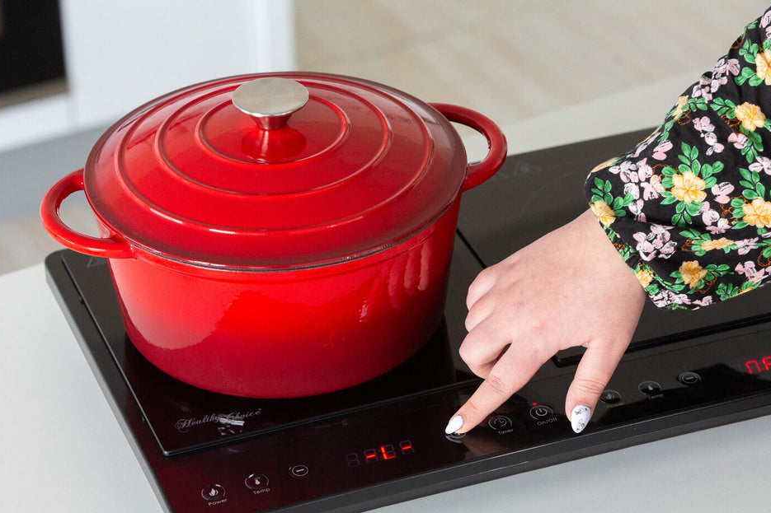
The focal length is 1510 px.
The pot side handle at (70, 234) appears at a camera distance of 100.1 centimetres.
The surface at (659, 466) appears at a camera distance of 108.5 centimetres.
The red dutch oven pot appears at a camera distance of 97.8 centimetres.
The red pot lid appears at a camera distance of 100.3 centimetres.
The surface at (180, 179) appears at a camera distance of 100.3 centimetres.
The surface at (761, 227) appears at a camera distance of 100.0 centimetres.
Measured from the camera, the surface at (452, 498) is 106.4 centimetres away.
